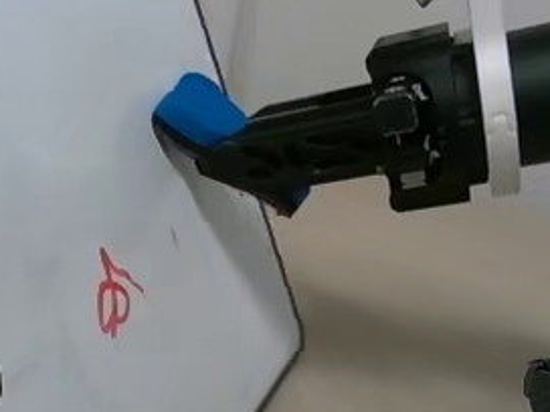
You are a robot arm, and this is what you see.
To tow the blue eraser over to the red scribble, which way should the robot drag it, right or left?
left
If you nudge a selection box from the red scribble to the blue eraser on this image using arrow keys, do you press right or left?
right
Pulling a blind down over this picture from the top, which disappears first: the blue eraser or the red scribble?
the blue eraser
